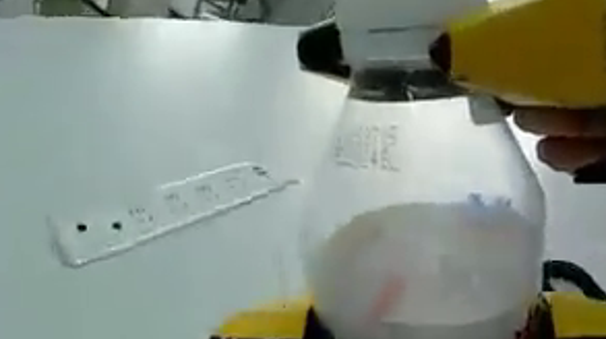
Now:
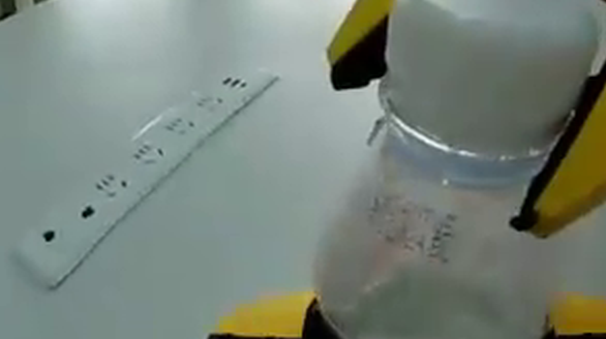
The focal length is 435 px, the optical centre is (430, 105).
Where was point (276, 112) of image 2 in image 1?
[286, 209]
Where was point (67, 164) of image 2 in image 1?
[111, 179]
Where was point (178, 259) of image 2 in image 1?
[177, 286]
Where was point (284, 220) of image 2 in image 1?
[263, 291]
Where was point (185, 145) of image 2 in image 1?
[208, 207]
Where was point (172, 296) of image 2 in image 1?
[164, 309]
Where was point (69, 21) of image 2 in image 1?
[142, 51]
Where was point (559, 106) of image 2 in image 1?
moved
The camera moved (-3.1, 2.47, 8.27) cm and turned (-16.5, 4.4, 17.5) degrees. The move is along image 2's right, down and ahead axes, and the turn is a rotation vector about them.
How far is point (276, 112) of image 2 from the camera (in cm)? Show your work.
Match in image 1: (286, 209)
Lens distortion: too large to triangulate
Depth: about 34.9 cm
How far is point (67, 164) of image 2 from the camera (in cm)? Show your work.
Match in image 1: (111, 179)
Lens distortion: too large to triangulate
Depth: about 24.3 cm
